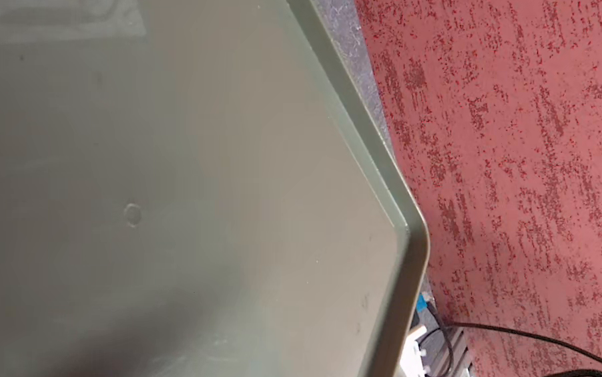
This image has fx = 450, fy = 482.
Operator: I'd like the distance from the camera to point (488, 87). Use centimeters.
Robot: It's about 66.0 cm away.
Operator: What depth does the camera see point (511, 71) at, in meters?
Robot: Its depth is about 0.637 m.
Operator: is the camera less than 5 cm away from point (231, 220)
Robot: No
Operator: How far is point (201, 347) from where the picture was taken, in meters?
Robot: Point (201, 347) sits about 0.113 m away.
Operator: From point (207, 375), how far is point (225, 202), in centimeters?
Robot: Best guess: 4.4 cm.
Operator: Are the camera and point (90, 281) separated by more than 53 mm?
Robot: Yes
